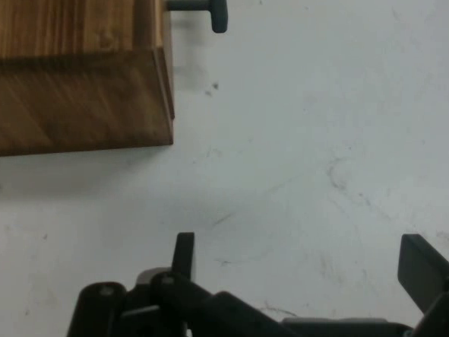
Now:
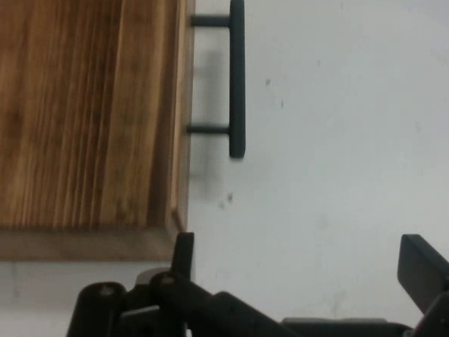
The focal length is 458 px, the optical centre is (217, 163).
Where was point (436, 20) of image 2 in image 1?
out of view
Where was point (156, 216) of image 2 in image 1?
[142, 43]
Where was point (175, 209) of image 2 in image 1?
[161, 48]
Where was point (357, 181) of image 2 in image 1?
[341, 61]
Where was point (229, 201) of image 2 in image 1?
[215, 87]
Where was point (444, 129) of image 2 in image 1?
[420, 12]
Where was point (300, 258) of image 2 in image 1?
[291, 132]
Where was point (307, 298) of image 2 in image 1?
[301, 167]
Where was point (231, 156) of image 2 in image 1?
[214, 31]
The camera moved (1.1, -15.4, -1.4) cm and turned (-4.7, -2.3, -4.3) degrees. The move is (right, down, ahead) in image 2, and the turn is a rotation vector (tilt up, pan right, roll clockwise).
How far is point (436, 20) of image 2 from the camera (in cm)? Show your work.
Match in image 1: out of view, so can't triangulate
Depth by eye: about 56.0 cm
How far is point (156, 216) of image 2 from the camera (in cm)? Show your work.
Match in image 1: (142, 43)
Lens distortion: small
Corrected for the turn = (142, 43) rotated by (4.7, 2.3, 4.3) degrees = (170, -2)
Shift in y = -2 - 216 = -218 px
Pixels from centre = -2 - 163 = -165 px
Depth = (focal length * move down - pixels from centre * move ahead) / shift = (458 * (-15.4) - (-165) * (-1.4)) / (-218) = (-7053.2 - 231) / (-218) = -7284.2 / (-218) = 33.4 cm
